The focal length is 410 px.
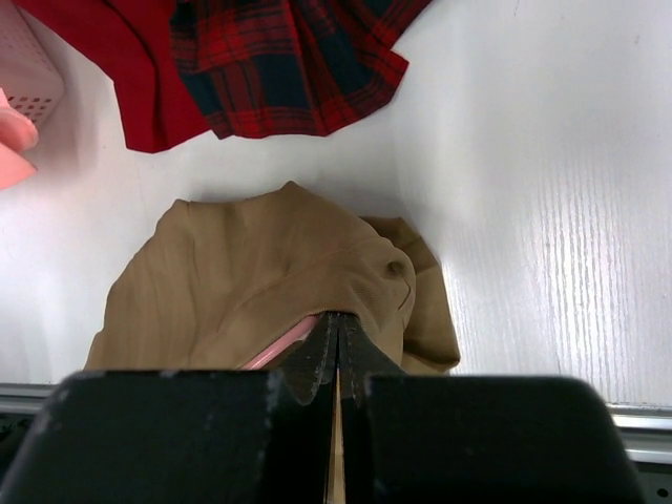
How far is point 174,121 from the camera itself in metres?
0.39

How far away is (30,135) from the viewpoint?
373 mm

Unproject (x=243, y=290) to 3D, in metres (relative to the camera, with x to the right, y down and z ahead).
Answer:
(-0.086, 0.032, 0.365)

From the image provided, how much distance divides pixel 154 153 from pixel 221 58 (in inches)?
5.69

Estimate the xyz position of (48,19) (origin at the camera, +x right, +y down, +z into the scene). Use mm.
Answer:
(-226, -182, 315)

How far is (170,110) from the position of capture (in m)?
0.39

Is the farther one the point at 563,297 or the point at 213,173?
the point at 213,173

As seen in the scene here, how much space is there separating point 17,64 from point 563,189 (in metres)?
0.49

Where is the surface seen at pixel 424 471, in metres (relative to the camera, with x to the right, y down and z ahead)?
(0.008, 0.021, 0.038)

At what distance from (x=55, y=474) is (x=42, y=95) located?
50.1 centimetres

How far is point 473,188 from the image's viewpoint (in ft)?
1.05

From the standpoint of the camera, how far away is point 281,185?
0.37 metres

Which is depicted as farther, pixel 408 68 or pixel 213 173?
pixel 213 173

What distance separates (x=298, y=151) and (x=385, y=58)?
106mm

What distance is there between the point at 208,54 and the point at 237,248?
15.8 centimetres

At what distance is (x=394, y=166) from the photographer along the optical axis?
338 millimetres

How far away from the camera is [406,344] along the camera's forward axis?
34.0cm

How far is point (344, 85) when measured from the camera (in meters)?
0.32

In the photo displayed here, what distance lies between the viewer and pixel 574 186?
0.974ft

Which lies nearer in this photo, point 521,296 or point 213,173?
point 521,296

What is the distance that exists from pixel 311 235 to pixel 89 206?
0.29 m
